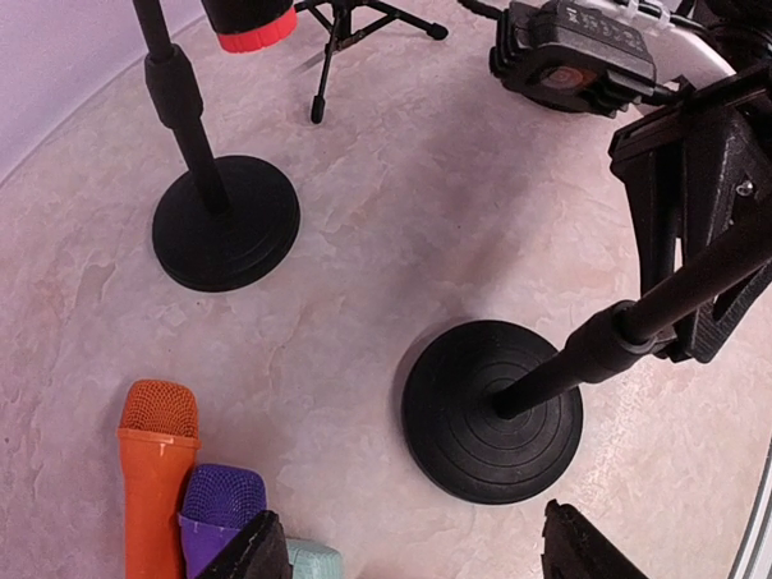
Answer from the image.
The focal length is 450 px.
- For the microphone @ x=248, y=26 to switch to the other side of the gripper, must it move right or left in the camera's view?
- right
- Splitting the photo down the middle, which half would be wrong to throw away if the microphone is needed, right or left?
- left
